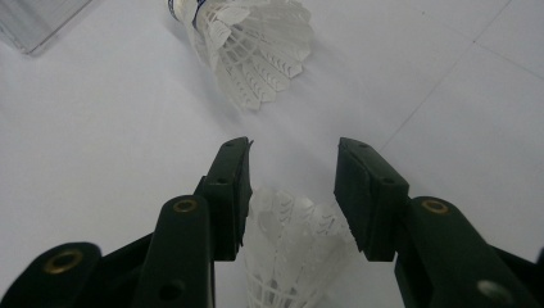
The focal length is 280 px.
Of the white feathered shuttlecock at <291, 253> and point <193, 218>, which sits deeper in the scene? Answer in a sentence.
When the white feathered shuttlecock at <291, 253> and point <193, 218> are compared by camera distance, the farther is the white feathered shuttlecock at <291, 253>.
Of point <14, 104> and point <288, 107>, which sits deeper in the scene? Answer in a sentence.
When point <14, 104> and point <288, 107> are compared by camera distance, the farther is point <14, 104>.
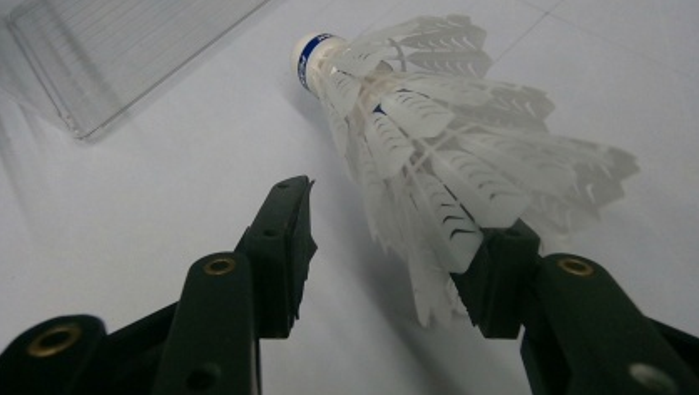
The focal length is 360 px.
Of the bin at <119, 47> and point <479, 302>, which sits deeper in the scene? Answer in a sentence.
When the bin at <119, 47> and point <479, 302> are compared by camera distance, the farther is the bin at <119, 47>.
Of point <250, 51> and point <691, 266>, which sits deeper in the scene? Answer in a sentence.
When point <250, 51> and point <691, 266> are compared by camera distance, the farther is point <250, 51>.
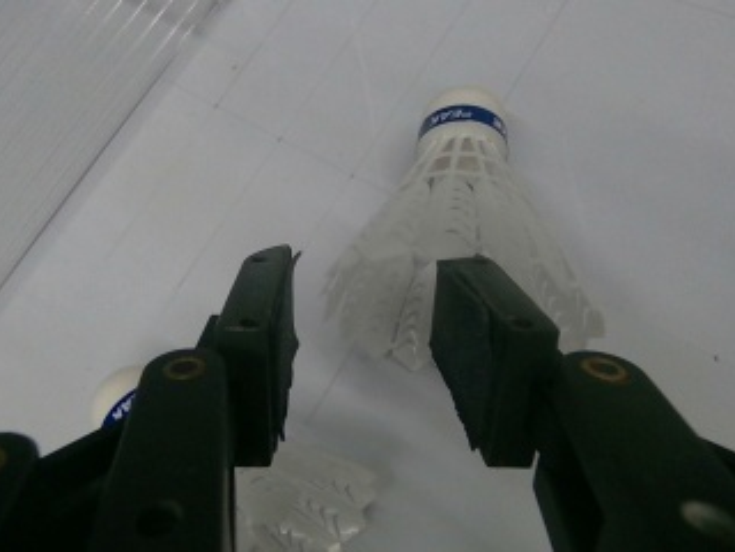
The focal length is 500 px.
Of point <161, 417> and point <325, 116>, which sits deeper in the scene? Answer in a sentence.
When point <161, 417> and point <325, 116> are compared by camera distance, the farther is point <325, 116>.
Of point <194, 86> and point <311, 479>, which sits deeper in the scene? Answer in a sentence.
When point <194, 86> and point <311, 479> are compared by camera distance, the farther is point <194, 86>.
